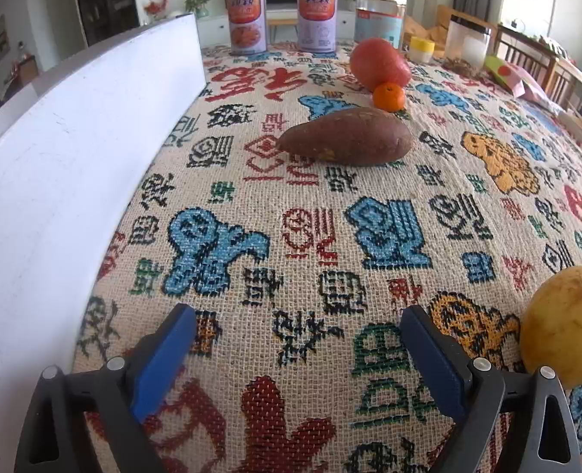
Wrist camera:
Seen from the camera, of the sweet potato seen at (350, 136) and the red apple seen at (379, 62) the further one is the red apple.
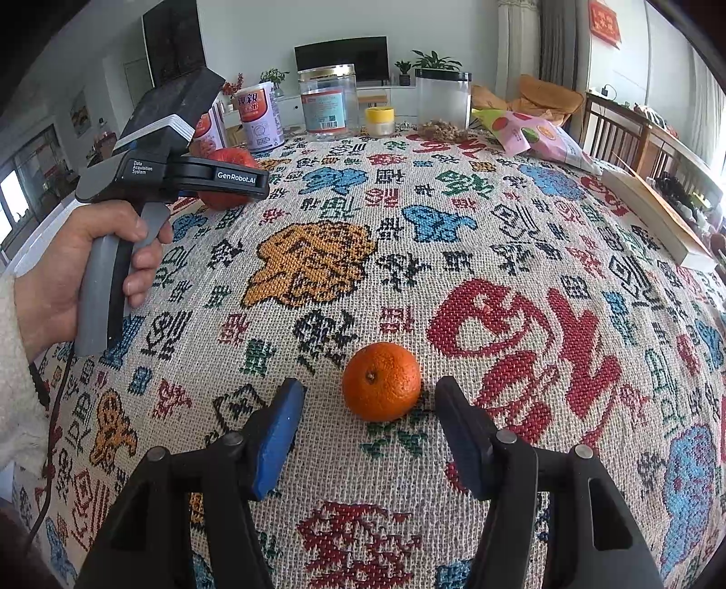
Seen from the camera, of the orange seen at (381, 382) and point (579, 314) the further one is point (579, 314).
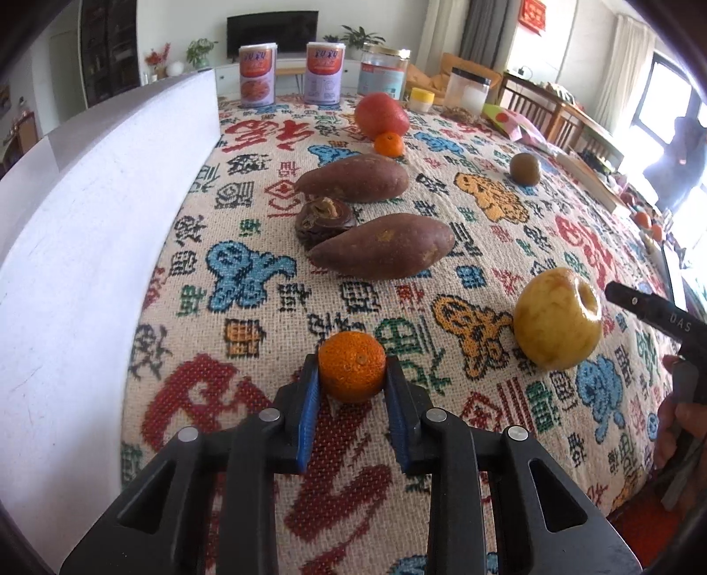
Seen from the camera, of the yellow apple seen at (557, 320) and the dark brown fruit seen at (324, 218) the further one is the dark brown fruit.
